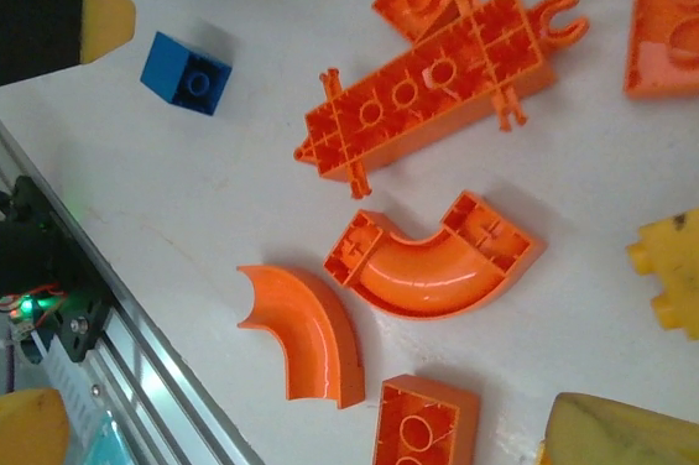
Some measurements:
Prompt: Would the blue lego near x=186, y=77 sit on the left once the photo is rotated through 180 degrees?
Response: no

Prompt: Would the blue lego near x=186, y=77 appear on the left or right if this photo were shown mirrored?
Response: right

